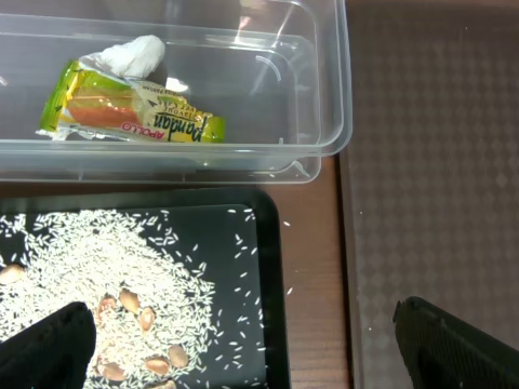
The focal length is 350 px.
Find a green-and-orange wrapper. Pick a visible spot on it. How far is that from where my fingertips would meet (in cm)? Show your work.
Where the fingertips would meet: at (238, 319), depth ≈ 9.5 cm
Green-and-orange wrapper: at (127, 108), depth ≈ 27.3 cm
Ahead = object depth − fingertip depth = 27.3 − 9.5 = 17.8 cm
Right of the fingertips ≈ -8.8 cm
Down from the fingertips ≈ -10.1 cm
Straight-line distance = √(ahead² + right² + down²) = √(17.8² + (-8.8)² + (-10.1)²) = 22.3 cm
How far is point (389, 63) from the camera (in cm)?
34.6
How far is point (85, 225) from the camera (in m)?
0.285
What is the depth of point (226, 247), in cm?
30.0
